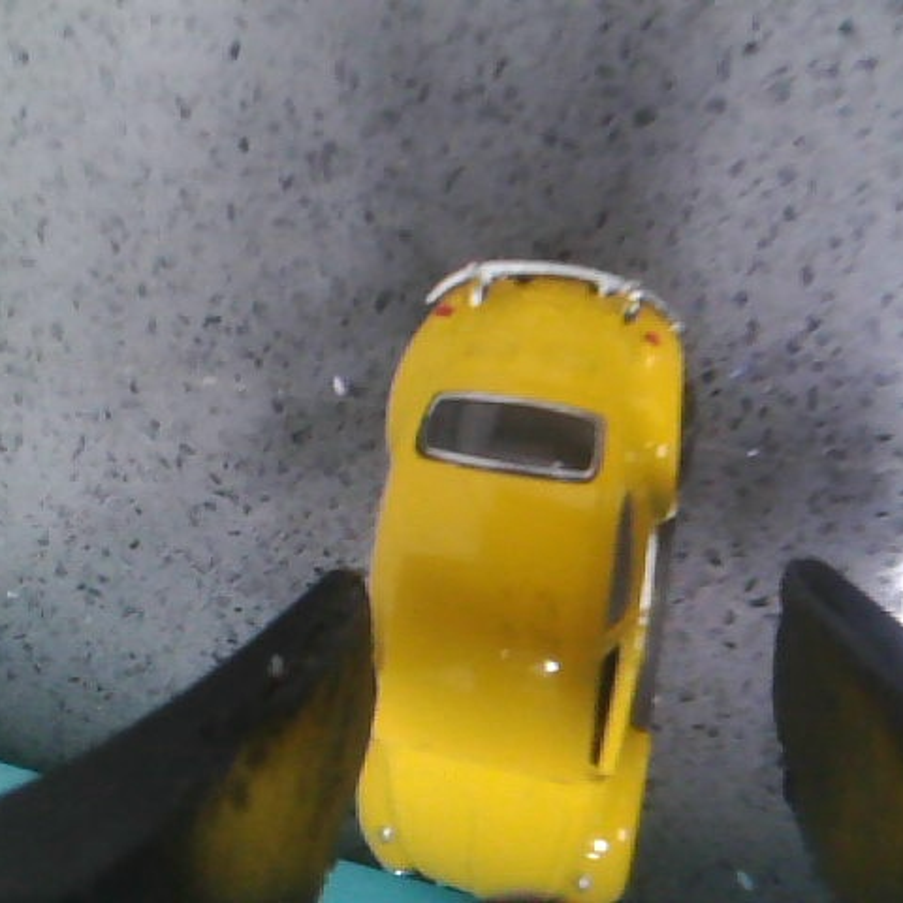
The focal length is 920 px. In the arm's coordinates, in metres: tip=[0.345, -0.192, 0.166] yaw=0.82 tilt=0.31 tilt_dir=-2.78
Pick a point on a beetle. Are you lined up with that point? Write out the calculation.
Beetle: at (527, 584)
Going straight down, the gripper lands at: (567, 668)
Offset right in the picture: about -0.006 m
Offset up in the picture: about 0.011 m
Picture right, in the arm's axes = (cos(yaw), sin(yaw)) = (cos(0.82), sin(0.82)) = (0.682, 0.731)
Picture up, in the arm's axes = (-sin(yaw), cos(yaw)) = (-0.731, 0.682)
Move = offset right * picture right + offset up * picture up = -0.006 * (0.682, 0.731) + 0.011 * (-0.731, 0.682) = (-0.012, 0.003) m
Goal = tip + move = (0.345, -0.192) + (-0.012, 0.003) = (0.333, -0.189) m
Length of the move = sqrt((-0.012)^2 + 0.003^2) = 0.012 m
Lined up (within 0.02 m)? 0.012 < 0.02, so yes
